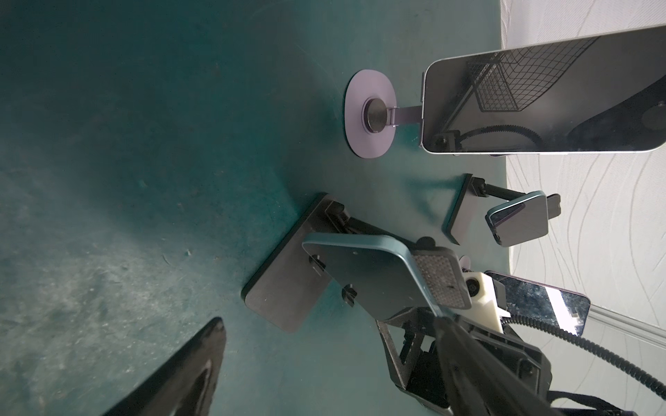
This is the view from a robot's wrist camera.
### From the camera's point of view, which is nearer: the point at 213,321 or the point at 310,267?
the point at 213,321

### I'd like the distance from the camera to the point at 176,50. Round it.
5 inches

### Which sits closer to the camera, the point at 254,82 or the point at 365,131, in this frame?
the point at 254,82

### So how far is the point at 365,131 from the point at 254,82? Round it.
5 inches

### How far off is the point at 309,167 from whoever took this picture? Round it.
8 inches

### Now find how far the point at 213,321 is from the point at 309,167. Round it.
6 inches

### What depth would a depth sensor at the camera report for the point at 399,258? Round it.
5 inches

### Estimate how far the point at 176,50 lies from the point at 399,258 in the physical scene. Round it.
7 inches

